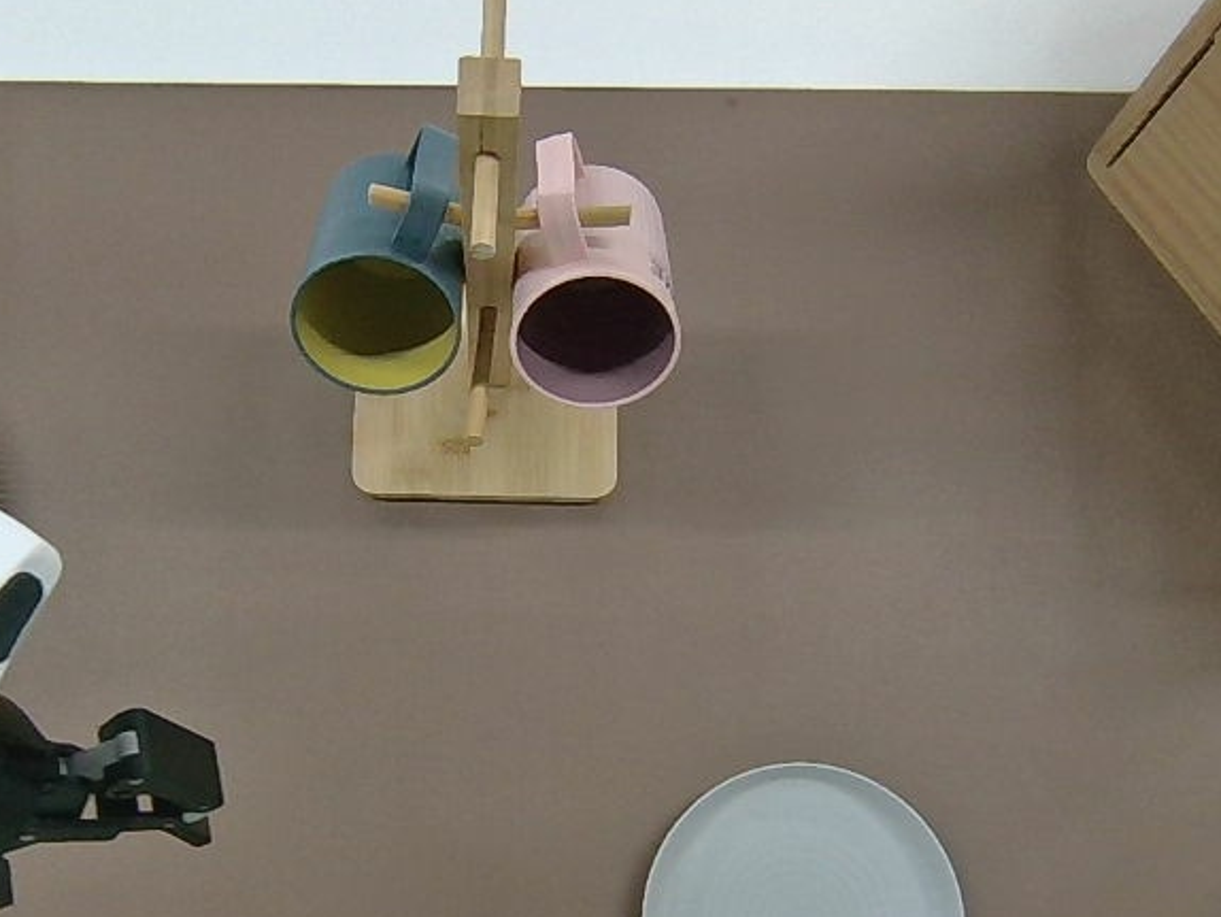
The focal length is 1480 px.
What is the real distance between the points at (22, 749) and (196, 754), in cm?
8.3
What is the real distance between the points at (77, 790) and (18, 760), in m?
0.035
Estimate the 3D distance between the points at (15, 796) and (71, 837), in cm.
5.8
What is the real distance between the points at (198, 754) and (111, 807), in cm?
3.9
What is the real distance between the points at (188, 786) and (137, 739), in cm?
3.1
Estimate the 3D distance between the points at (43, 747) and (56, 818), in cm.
3.7
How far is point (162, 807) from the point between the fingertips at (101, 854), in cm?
7.3
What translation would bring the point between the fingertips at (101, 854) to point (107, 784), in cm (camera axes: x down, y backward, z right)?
-3.6, 6.2, 2.1
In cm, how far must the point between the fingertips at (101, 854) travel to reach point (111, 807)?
7.6
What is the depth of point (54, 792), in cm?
53.5
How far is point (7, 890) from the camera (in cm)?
63.7
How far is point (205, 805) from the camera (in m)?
0.578
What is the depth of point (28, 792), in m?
0.515
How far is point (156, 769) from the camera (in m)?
0.542
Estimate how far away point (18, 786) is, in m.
0.510
